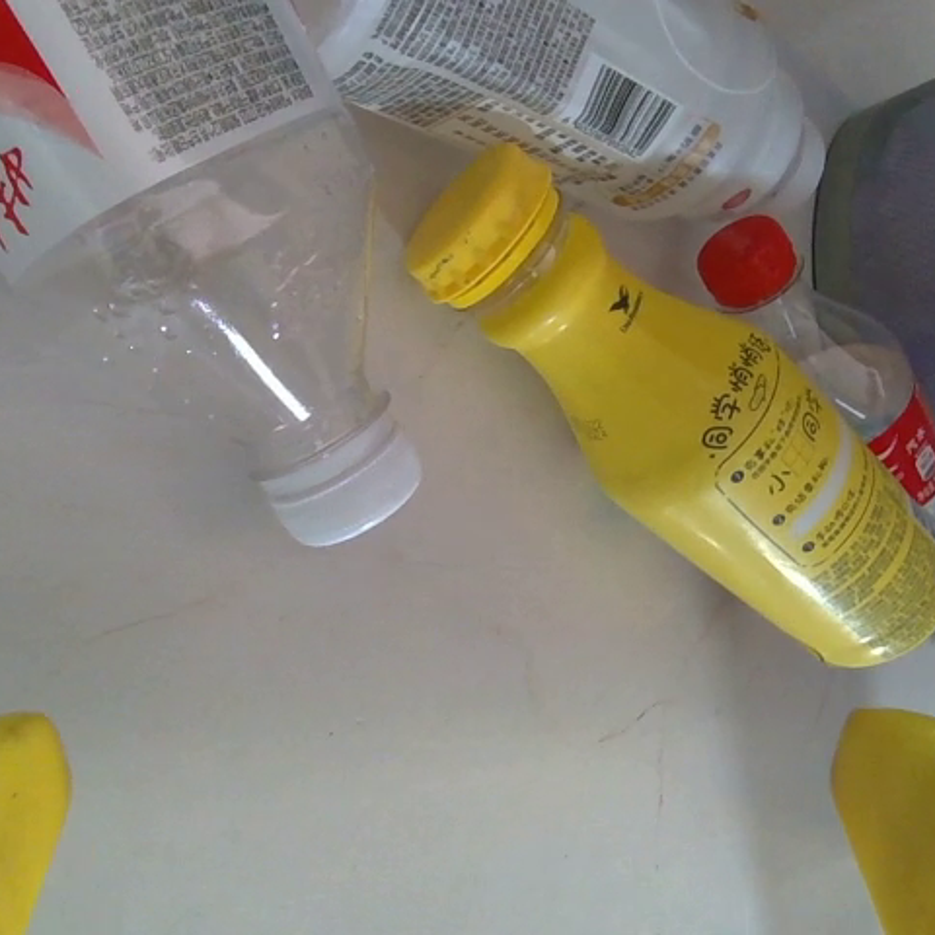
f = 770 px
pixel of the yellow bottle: x=708, y=448
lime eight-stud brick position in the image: not found
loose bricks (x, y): can't see any loose bricks
